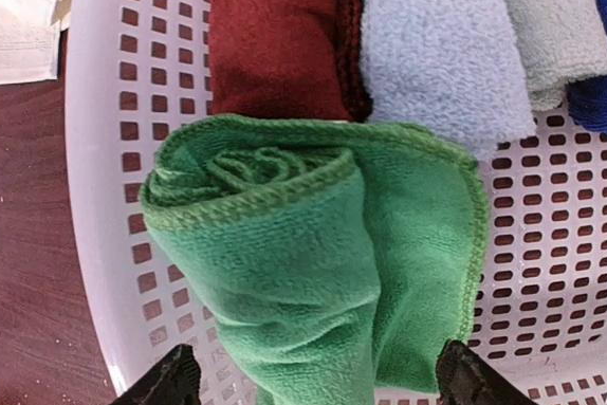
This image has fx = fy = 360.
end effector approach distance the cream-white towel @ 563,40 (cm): 4
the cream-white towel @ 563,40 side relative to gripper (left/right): right
